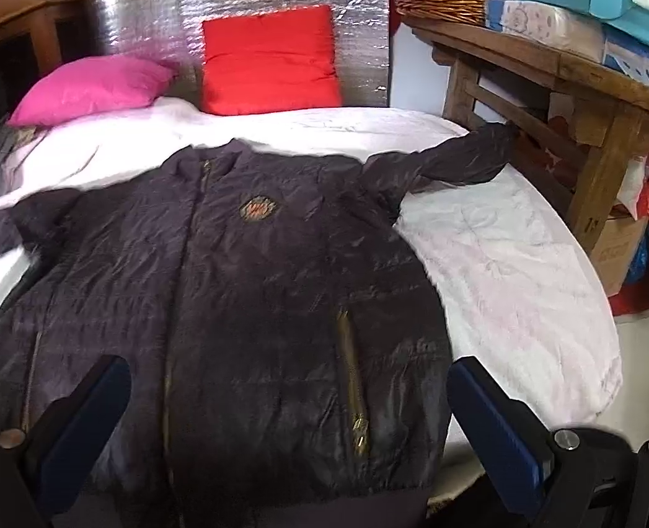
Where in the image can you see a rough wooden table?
(607, 98)

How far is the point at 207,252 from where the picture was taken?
1.386ft

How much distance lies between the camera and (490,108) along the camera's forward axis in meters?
1.13

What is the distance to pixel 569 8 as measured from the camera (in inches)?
16.13

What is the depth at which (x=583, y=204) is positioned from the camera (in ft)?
2.07

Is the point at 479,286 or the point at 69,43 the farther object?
the point at 69,43

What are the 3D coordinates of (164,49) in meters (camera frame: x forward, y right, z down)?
(1.046, -0.521, -0.715)

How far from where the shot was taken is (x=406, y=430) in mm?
292

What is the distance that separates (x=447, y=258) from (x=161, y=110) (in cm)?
74.4

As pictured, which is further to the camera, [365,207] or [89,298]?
[365,207]

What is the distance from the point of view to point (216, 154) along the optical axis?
64.8cm

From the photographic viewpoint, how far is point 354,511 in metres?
0.26

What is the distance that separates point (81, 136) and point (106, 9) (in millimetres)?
571

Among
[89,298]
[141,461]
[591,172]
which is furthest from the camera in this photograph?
[591,172]

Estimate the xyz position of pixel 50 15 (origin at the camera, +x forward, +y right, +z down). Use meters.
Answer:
(0.740, -0.809, -0.748)

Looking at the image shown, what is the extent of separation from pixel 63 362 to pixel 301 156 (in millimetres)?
472

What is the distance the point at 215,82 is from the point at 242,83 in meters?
0.09

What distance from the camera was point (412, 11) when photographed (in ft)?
2.58
